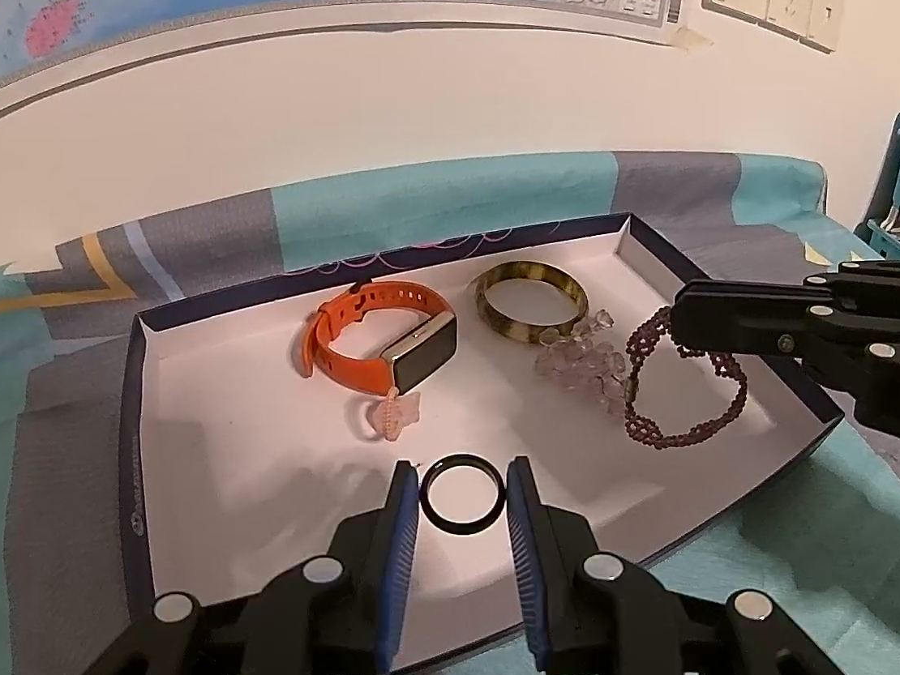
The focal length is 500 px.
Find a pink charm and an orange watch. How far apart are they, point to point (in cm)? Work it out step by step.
Pink charm: pixel (390, 414), depth: about 20.3 cm
Orange watch: pixel (408, 360), depth: about 21.2 cm
Gap across the image: about 2.3 cm
Depth gap = 21.2 - 20.3 = 0.9 cm
Straight-line distance = sqrt(gap across the image^2 + depth gap^2) = sqrt(2.3^2 + 0.9^2) = 2.5 cm
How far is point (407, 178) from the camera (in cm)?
30.4
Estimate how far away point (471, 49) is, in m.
0.28
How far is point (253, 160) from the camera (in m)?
0.27
